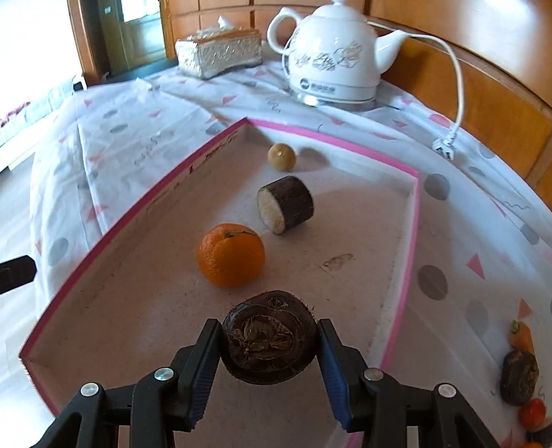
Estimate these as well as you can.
Compare the spot at pixel (123, 87) with the spot at pixel (131, 344): which one is closer to the camera?
Answer:
The spot at pixel (123, 87) and the spot at pixel (131, 344) differ in depth, and the closer of them is the spot at pixel (131, 344).
i need the depth for the spot at pixel (167, 185)
Roughly is fine.
Answer:
The distance from the camera to the spot at pixel (167, 185) is 0.18 meters.
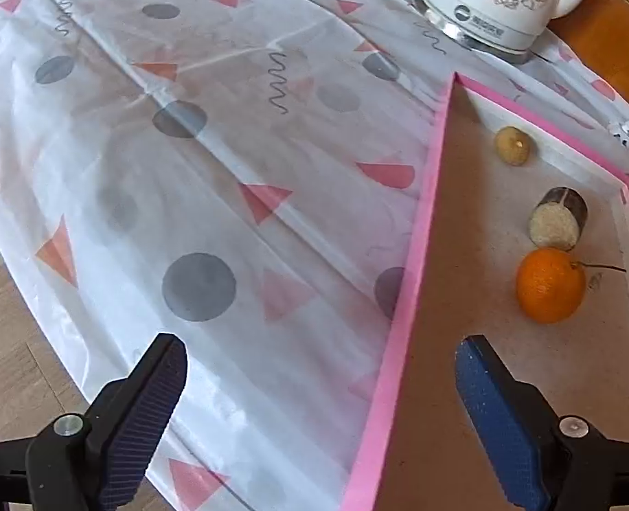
Compare the spot at pixel (501, 6) with the spot at pixel (120, 309): which one is closer to the camera?
Answer:
The spot at pixel (501, 6) and the spot at pixel (120, 309) differ in depth, and the closer of them is the spot at pixel (120, 309).
i need the depth for the spot at pixel (548, 210)
Roughly is fine.
Answer:
The distance from the camera to the spot at pixel (548, 210) is 0.21 meters.
